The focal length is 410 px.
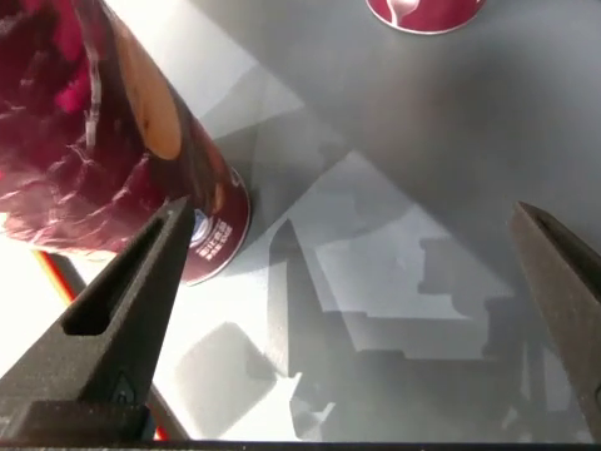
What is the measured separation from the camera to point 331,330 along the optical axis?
0.18 m

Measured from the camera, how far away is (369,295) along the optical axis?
18.3 cm

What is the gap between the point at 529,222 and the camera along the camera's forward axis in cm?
10.5

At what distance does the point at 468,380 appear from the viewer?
0.540ft

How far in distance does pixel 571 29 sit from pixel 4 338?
331 mm

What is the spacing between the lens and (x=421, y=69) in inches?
8.44

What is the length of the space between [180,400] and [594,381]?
16.2cm

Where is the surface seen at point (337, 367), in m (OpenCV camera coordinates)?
(0.016, 0.061, 0.176)

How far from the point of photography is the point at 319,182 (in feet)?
0.67

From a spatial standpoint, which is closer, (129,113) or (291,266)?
(129,113)

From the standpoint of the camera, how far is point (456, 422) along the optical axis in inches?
6.32

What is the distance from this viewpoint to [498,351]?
6.52 inches

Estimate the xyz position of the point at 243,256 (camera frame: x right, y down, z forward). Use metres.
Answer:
(-0.027, 0.015, 0.200)

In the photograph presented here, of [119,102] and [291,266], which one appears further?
[291,266]

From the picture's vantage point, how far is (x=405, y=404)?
0.17 meters

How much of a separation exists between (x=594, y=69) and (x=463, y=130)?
7.3 cm

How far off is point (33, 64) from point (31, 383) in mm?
56

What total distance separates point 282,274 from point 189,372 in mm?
61

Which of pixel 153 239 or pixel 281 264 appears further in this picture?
pixel 281 264

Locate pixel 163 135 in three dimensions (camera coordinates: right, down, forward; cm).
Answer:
(-4.0, -2.6, 12.2)

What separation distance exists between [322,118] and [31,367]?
6.89 inches
